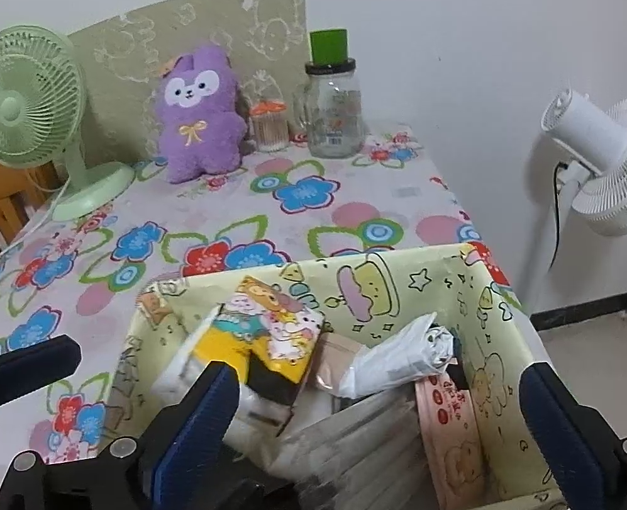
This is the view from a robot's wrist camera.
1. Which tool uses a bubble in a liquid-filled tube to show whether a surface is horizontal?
A spirit level
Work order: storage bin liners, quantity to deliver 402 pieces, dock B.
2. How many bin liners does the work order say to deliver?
402 pieces
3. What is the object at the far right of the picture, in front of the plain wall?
It is a white fan on a stand.
4. The pink wipes pack seen at (x=454, y=434) is how far from the camera? Answer in a sentence.
In this image, the depth of the pink wipes pack seen at (x=454, y=434) is roughly 175 millimetres.
5. When you look at this picture and think about how far things are from the camera, which would you say is nearer, the purple plush seen at (x=199, y=113) or the yellow cartoon-print fabric basket seen at (x=413, y=284)? Answer in a sentence.
Of the purple plush seen at (x=199, y=113) and the yellow cartoon-print fabric basket seen at (x=413, y=284), the one in front from the camera's view is the yellow cartoon-print fabric basket.
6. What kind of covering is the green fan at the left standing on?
A flowered tablecloth
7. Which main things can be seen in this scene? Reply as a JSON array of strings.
["green fan", "purple plush toy", "small container with orange lid", "glass jar with handle", "flowered tablecloth", "yellow cartoon-print bin", "assorted packs", "white fan", "gripper fingers"]
8. What is the distance between the camera and the yellow cartoon tissue pack seen at (x=268, y=334)? Answer in a sentence.
From the viewpoint of this photo, the yellow cartoon tissue pack seen at (x=268, y=334) is 176 millimetres away.
